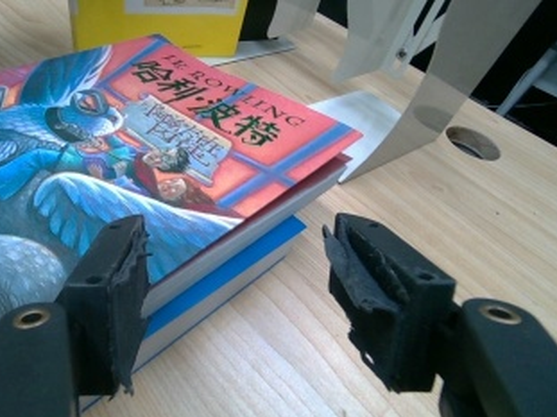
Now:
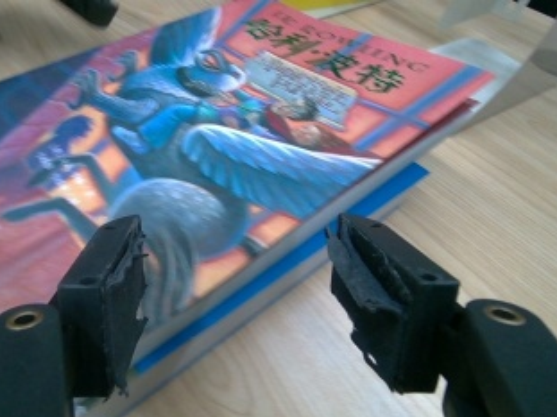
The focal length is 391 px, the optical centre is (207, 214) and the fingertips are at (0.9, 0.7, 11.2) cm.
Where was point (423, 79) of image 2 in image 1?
[297, 134]
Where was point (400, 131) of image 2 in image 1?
[266, 188]
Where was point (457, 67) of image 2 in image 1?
[329, 123]
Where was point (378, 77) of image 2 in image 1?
[255, 129]
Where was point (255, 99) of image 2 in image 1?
[127, 146]
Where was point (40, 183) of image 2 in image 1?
out of view
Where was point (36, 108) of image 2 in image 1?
out of view
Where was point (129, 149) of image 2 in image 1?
out of view
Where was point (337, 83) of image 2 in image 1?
[214, 133]
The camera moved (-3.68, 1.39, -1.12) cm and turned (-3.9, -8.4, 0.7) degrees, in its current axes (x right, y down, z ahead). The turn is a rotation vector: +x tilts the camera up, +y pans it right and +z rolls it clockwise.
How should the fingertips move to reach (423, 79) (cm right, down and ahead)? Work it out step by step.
In image 1: (297, 134)
Lens distortion: small
Without the rotation = (297, 134) rotated by (3.9, 8.4, -0.7) degrees = (361, 100)
Disparity in x = 361 - 423 = -62 px
Pixels from centre = 361 - 207 = 154 px
Depth = (focal length × move right - pixels from centre × move ahead) / disparity = (391 × (-3.68) - 154 × (-1.12)) / (-62) = (-1438.88 - (-172.48)) / (-62) = -1266.4 / (-62) = 20.4 cm
Right of the camera ≈ 11.4 cm
Down from the camera ≈ -7.2 cm
From the fingertips = (right, down, depth) - fingertips = (11.4, -7.2, 20.4) - (0.9, 0.7, 11.2) = (10.5, -7.9, 9.2) cm
Between the fingers? no
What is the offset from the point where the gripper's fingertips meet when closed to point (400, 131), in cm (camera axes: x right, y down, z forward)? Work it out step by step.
In image 1: (266, 188)
Lens distortion: small
Without the rotation = (266, 188) rotated by (3.9, 8.4, -0.7) degrees = (327, 159)
Disparity in x = 327 - 400 = -73 px
Pixels from centre = 327 - 207 = 120 px
Depth = (focal length × move right - pixels from centre × move ahead) / disparity = (391 × (-3.68) - 120 × (-1.12)) / (-73) = (-1438.88 - (-134.4)) / (-73) = -1304.48 / (-73) = 17.9 cm
Right of the camera = (x - centre x) × depth / focal length = (400 - 207) × 17.9 / 391 = 8.8 cm
Down from the camera = (y - centre y) × depth / focal length = (131 - 214) × 17.9 / 391 = -3.8 cm
From the fingertips = (right, down, depth) - fingertips = (8.8, -3.8, 17.9) - (0.9, 0.7, 11.2) = (7.9, -4.5, 6.7) cm
Between the fingers? no
